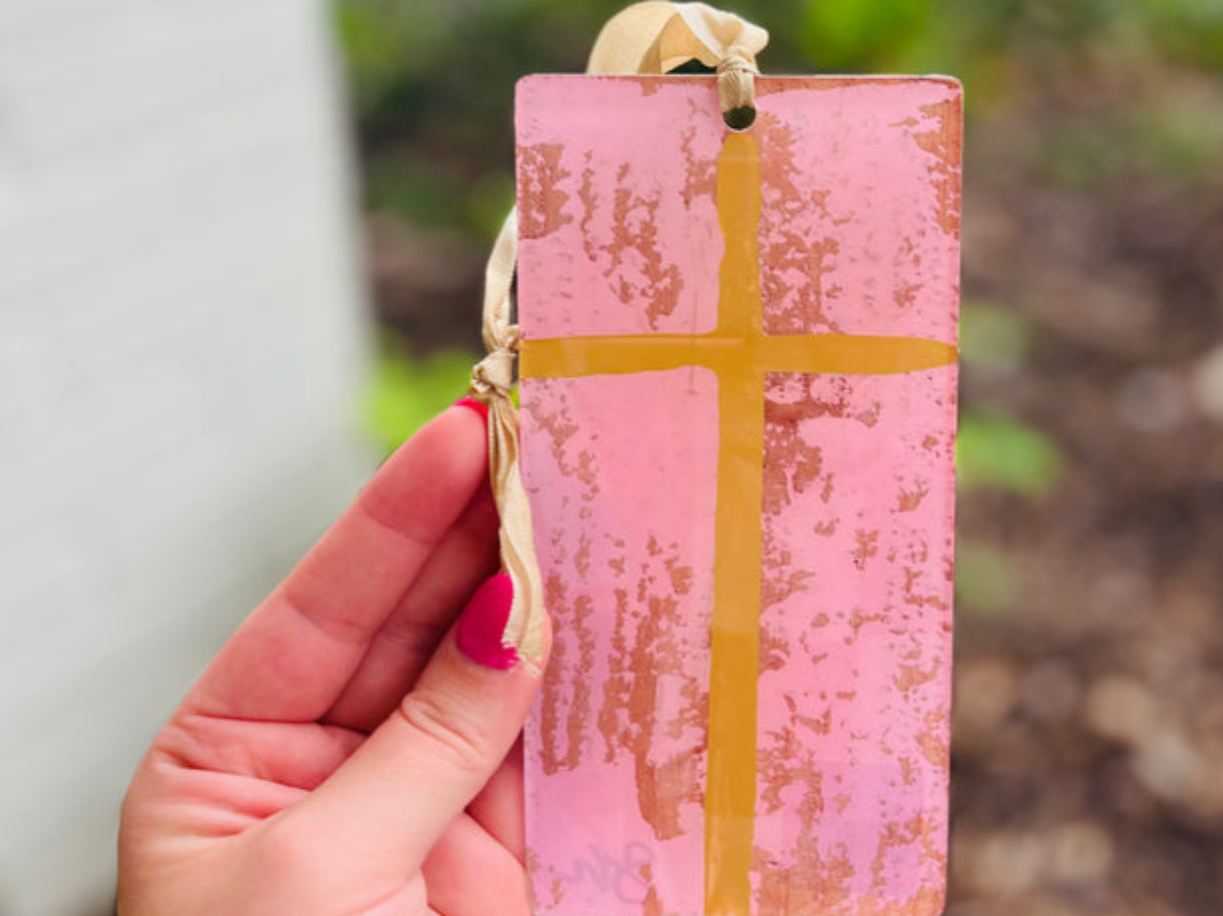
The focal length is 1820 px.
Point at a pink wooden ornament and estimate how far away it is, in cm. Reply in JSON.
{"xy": [740, 493], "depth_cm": 33.3}
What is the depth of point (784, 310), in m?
0.327
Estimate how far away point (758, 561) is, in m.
0.335
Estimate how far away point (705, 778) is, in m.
0.342
